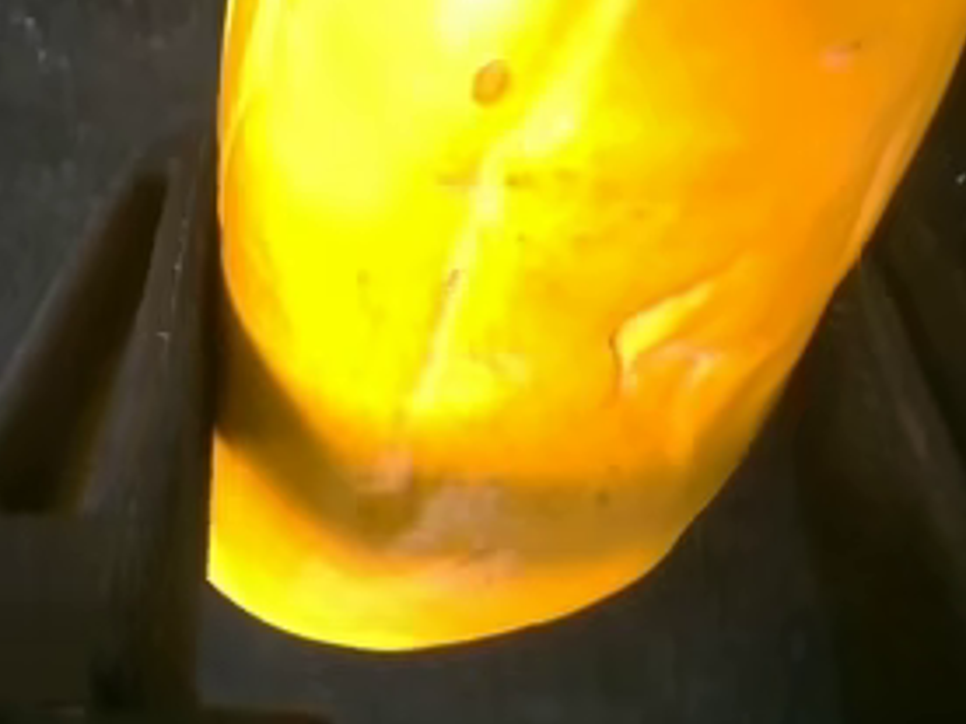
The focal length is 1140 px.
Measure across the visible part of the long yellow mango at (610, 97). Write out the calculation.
Real size ≈ 6.0 cm
Edges: (227, 48), (918, 137)
Size in pixels = √((918 − 227)² + (137 − 48)²) = 697 px
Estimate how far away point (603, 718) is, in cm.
17.9
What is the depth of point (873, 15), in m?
0.086
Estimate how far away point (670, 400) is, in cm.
10.0
